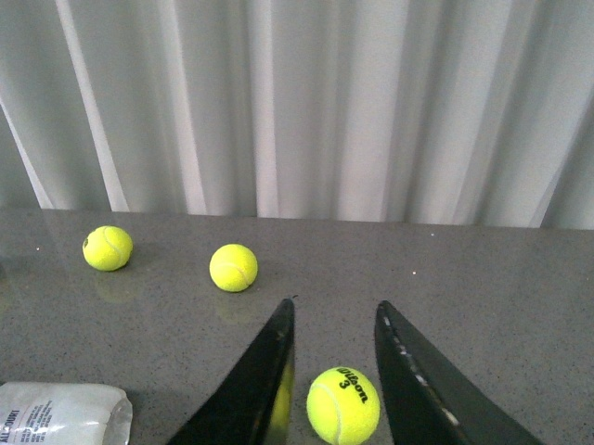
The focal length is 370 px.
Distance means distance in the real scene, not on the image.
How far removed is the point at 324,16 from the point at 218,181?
33.6cm

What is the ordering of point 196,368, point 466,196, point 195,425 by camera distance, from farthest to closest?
point 466,196
point 196,368
point 195,425

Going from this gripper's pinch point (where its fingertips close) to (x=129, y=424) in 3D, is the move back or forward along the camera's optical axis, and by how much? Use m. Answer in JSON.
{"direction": "forward", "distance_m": 0.243}

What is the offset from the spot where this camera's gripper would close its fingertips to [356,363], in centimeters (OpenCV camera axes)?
(6.1, 13.6, 32.6)

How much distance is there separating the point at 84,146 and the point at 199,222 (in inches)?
10.33

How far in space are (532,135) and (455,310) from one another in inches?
14.19

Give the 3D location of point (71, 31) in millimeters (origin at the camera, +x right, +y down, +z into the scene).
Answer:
(-346, -299, 560)

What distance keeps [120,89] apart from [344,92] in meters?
0.383

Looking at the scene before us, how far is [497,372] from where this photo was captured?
16.52 inches

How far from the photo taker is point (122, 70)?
61.5 cm

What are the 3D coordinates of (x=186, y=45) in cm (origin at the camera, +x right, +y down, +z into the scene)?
(-17.2, -28.1, 56.8)

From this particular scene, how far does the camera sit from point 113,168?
0.679 meters

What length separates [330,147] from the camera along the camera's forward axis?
68.7cm

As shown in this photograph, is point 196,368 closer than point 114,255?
Yes

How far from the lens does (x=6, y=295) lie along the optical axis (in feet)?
1.700

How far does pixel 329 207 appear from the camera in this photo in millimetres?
756

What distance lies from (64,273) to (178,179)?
0.264 metres

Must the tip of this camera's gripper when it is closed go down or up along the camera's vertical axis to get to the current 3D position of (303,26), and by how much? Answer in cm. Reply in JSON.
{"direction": "up", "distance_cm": 33.1}

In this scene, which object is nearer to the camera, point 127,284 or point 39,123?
point 127,284

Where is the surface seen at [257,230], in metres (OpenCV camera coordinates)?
(-0.073, 0.006, 0.684)

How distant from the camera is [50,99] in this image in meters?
0.644

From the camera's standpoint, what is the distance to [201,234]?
0.671 m

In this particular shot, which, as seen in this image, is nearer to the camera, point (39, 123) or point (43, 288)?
point (43, 288)

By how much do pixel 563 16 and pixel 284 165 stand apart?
48.4 centimetres

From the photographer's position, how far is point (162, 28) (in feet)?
1.876

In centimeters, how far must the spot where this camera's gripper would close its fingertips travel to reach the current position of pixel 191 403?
34.3

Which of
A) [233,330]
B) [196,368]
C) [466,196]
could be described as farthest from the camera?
[466,196]
